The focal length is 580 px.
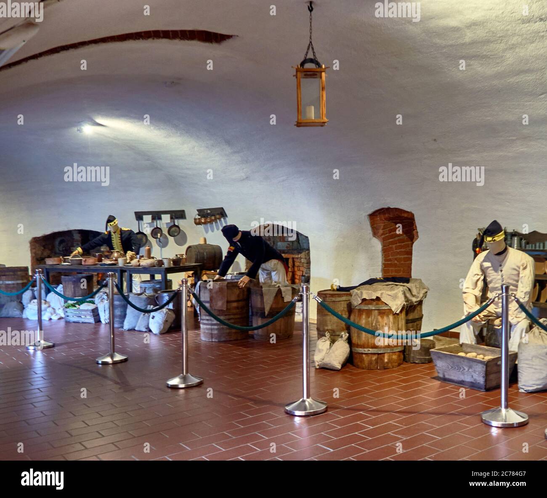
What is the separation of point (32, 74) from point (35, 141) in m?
4.86

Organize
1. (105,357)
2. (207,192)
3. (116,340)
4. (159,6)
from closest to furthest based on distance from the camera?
1. (159,6)
2. (105,357)
3. (116,340)
4. (207,192)

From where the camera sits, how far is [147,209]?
12.3 metres

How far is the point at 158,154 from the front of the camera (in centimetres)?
1080

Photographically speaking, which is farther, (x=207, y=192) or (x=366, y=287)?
(x=207, y=192)

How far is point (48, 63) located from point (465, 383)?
5.42 m

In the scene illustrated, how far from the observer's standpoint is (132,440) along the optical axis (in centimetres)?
413

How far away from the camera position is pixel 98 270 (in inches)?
385

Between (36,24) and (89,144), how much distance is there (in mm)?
6546

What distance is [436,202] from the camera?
292 inches

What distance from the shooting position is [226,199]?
35.5ft

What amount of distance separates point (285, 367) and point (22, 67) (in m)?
4.26

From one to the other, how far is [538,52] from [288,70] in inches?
103

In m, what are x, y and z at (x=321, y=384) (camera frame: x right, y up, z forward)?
(0.46, -1.31, 5.59)

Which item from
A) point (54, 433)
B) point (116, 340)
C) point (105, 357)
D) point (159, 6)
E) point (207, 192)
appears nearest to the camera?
point (54, 433)

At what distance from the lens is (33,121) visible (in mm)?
9516

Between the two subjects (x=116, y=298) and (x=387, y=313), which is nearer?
(x=387, y=313)

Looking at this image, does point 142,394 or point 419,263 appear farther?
point 419,263

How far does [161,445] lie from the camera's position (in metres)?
4.03

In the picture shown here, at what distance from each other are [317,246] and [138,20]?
4868mm

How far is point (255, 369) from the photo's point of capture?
621cm

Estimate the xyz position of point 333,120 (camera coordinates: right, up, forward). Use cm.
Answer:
(75, 162, 724)

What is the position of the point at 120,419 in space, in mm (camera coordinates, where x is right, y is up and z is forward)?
(-1220, -1368, 4602)
